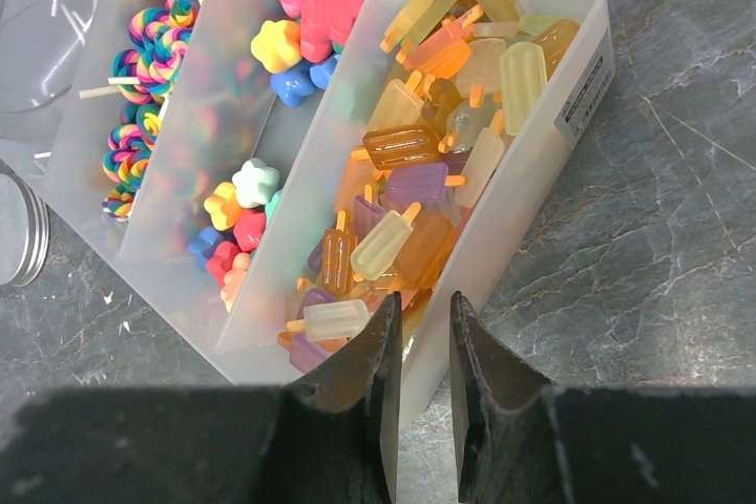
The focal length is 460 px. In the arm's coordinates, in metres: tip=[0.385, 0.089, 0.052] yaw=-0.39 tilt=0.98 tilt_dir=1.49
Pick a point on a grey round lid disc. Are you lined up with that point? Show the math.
Grey round lid disc: at (13, 214)
Going straight down, the gripper lands at: (427, 304)
Gap right in the image ≈ -0.344 m
Gap up in the image ≈ 0.049 m
Image right, in the arm's axes = (cos(yaw), sin(yaw)) = (cos(-0.39), sin(-0.39)) = (0.925, -0.380)
Image up, in the arm's axes = (-sin(yaw), cos(yaw)) = (0.380, 0.925)
Move = gap right × image right + gap up × image up = -0.344 × (0.925, -0.380) + 0.049 × (0.380, 0.925) = (-0.300, 0.176) m
Goal = tip + move = (0.385, 0.089) + (-0.300, 0.176) = (0.085, 0.265) m
Length of the move = √((-0.300)² + 0.176²) = 0.348 m
Lined up (within 0.02 m)? 0.348 ≥ 0.02, so no
